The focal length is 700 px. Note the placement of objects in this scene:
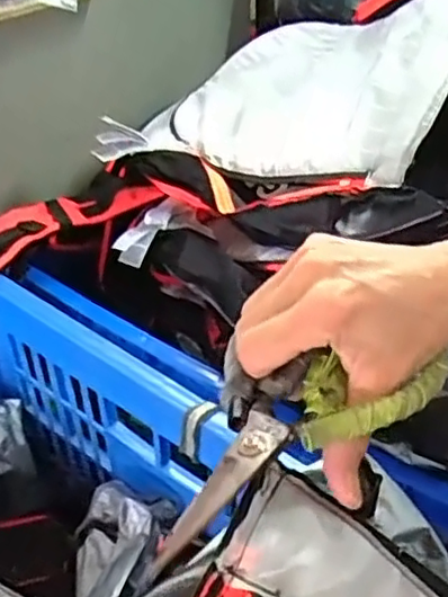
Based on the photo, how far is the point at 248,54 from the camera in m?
0.974

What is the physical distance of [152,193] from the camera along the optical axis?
98.8cm

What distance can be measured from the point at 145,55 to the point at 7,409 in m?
0.567

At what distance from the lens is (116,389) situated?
0.752 m

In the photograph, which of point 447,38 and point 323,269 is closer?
point 323,269

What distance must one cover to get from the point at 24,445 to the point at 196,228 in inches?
13.42

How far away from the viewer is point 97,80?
37.02 inches

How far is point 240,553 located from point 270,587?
17 mm

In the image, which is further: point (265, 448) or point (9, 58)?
point (9, 58)

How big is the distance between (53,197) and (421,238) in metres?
0.546

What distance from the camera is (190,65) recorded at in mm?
1165

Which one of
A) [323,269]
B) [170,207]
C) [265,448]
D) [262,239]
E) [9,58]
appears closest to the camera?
[265,448]

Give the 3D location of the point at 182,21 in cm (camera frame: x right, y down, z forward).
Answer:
(-6.4, -44.7, 112.3)

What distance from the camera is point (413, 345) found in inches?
11.98

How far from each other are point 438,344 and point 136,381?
465 mm

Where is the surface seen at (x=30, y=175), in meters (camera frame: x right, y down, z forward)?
(-0.251, -0.164, 0.953)

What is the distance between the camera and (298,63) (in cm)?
92.9

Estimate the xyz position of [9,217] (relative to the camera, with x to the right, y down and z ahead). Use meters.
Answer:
(-0.269, -0.104, 0.925)

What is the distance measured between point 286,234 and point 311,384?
43.9cm

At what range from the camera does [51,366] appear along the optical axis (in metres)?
0.835

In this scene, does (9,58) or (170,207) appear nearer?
(9,58)

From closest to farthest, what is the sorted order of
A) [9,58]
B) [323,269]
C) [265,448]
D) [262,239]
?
1. [265,448]
2. [323,269]
3. [262,239]
4. [9,58]

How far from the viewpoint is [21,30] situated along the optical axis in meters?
0.824
